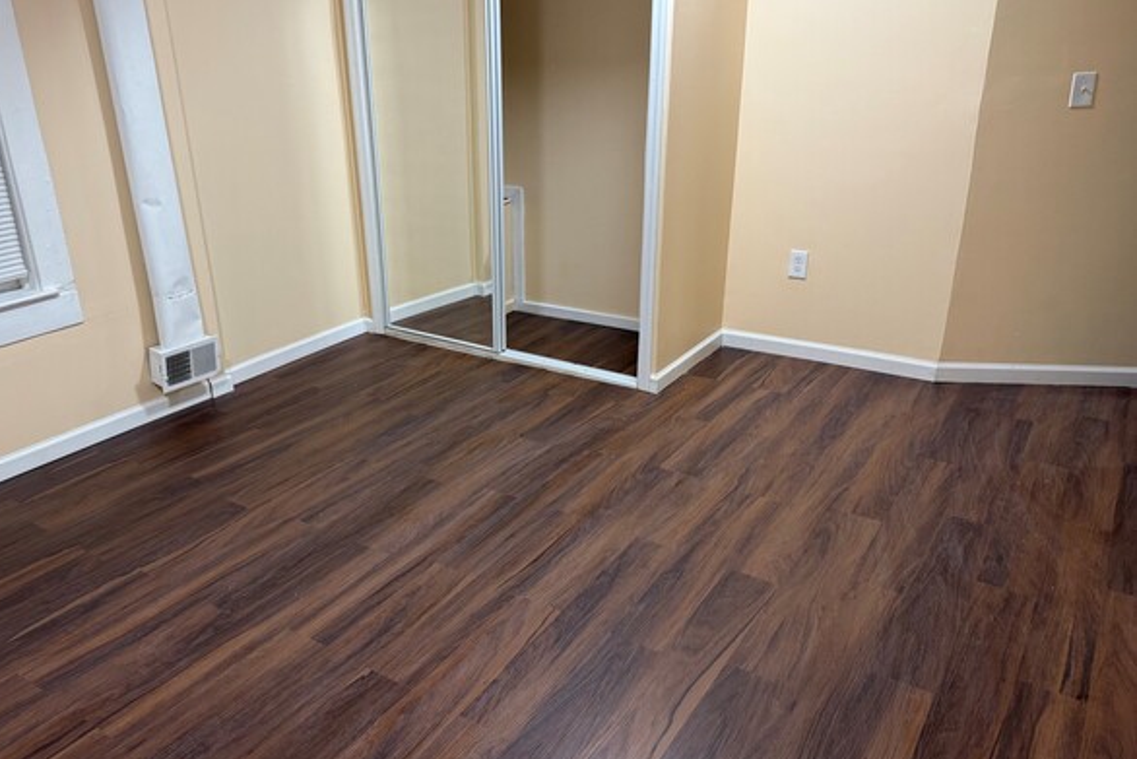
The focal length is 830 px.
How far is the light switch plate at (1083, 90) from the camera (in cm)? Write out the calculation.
Edges: (1085, 70), (1080, 109)
Physical size: about 14.2 cm
Apparent size = sqrt((1085 - 1080)^2 + (109 - 70)^2) = 39 px
Distance from the camera = focal length * physical size / apparent size = 830 * 14.2 / 39 = 302.2 cm
